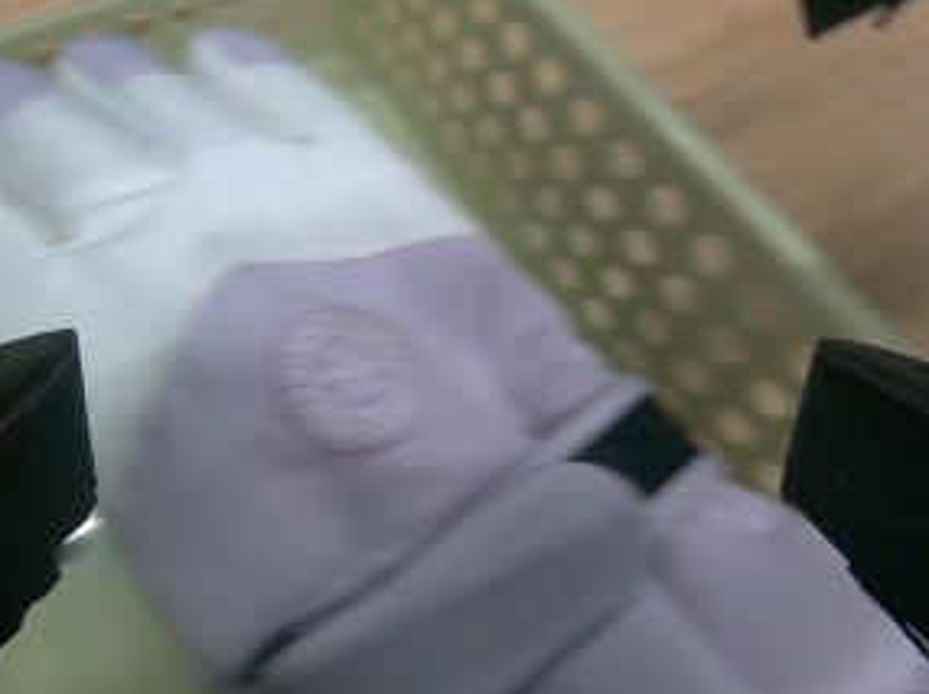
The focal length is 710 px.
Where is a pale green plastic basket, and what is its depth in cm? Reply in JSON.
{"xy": [705, 294], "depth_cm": 15.6}
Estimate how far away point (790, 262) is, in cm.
13.5
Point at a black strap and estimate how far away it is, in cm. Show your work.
Pixel: (643, 448)
Endpoints: (613, 427), (663, 483)
Apparent size = √((663 - 613)² + (483 - 427)²) = 75 px
Real size ≈ 1.3 cm
Distance = focal length × real size / apparent size = 710 × 1.3 / 75 = 12.3 cm
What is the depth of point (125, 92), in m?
0.174
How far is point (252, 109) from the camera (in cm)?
17.2
